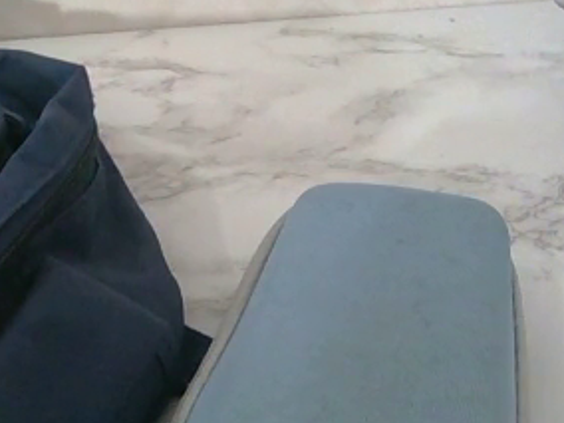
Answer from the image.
The distance of the surface at (86, 366) from the surface at (533, 261) is about 17.9cm.
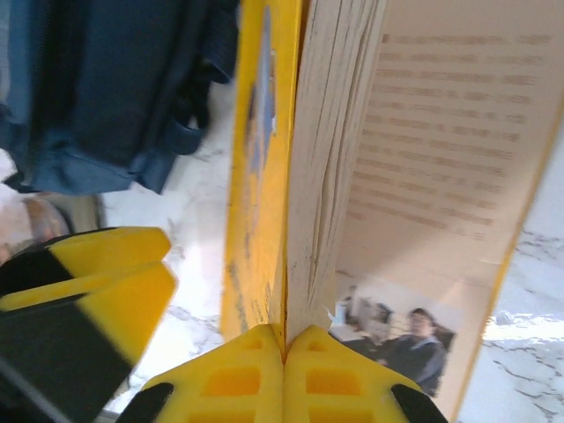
The distance of the surface at (183, 382) from the surface at (42, 205) is about 36.9cm.
